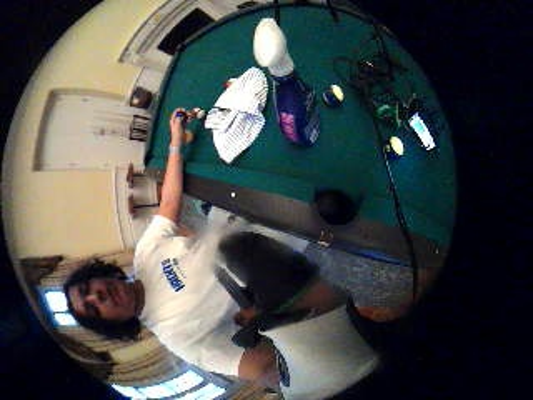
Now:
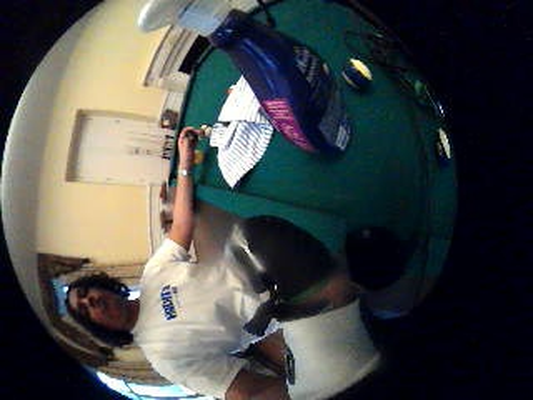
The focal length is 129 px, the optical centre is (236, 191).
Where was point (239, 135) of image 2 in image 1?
[238, 122]
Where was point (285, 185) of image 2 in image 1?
[272, 162]
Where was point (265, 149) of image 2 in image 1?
[257, 135]
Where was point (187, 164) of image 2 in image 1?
[178, 142]
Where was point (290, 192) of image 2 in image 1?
[276, 167]
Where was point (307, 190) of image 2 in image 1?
[287, 166]
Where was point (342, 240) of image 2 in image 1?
[312, 194]
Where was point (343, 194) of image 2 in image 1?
[311, 168]
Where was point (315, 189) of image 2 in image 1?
[293, 165]
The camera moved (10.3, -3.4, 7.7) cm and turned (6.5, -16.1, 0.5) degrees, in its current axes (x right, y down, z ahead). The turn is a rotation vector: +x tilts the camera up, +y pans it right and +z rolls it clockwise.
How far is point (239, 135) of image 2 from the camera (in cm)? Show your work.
In image 1: (238, 122)
Lens distortion: too large to triangulate
Estimated depth ≈ 29.9 cm
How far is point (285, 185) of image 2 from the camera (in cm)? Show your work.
In image 1: (272, 162)
Lens distortion: small
With the camera's turn undone = (272, 162) rotated by (-6.5, 16.1, -0.5) degrees = (314, 174)
Shift in x = 314 − 285 = 29 px
Pixels from centre = 314 − 236 = 78 px
Depth = (focal length × move right − pixels from centre × move ahead) ÷ shift = (129 × 10.3 − 78 × 7.7) ÷ 29 = (1328.7 − 600.6) ÷ 29 = 728.1 ÷ 29 = 25.1 cm
